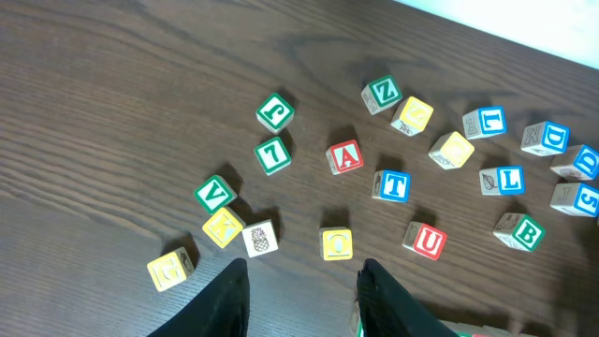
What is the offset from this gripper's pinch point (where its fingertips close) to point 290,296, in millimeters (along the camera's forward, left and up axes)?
(238, 11, -106)

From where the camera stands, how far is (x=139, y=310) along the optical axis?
12.59 inches

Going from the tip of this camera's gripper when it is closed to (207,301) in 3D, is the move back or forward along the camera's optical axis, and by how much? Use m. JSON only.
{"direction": "back", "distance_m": 0.029}

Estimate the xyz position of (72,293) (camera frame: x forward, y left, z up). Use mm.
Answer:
(316, 241, -131)

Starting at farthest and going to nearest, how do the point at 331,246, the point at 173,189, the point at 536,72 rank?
the point at 536,72, the point at 173,189, the point at 331,246

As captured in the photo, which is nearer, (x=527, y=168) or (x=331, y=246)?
(x=331, y=246)

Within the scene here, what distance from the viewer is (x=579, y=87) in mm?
383

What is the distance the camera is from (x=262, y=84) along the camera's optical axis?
0.352 metres

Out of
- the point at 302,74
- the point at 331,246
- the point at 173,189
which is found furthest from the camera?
the point at 302,74

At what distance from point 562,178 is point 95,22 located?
1.915 feet

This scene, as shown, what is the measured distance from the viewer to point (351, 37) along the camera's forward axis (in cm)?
36.5

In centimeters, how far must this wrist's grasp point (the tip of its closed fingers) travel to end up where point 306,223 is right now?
24.8

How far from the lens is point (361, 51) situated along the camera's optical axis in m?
0.365

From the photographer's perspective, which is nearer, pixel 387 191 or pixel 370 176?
pixel 387 191

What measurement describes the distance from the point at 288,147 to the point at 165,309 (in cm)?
21.9

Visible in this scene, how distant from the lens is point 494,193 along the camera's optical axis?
1.107ft

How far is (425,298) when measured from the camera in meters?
0.344

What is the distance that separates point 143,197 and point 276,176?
5.78 inches

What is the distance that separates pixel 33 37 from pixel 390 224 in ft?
1.492

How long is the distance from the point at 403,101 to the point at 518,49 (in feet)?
0.554

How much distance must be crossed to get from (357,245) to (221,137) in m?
0.196

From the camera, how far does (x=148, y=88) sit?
34.2 cm

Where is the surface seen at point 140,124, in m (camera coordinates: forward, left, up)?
(0.338, 0.180, 0.050)

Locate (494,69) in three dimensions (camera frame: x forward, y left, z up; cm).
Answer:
(37.6, -24.1, 12.4)

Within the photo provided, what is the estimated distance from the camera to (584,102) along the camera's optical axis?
38.1 cm

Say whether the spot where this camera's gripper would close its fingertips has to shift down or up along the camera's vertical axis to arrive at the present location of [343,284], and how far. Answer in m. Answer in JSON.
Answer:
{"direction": "down", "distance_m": 0.095}
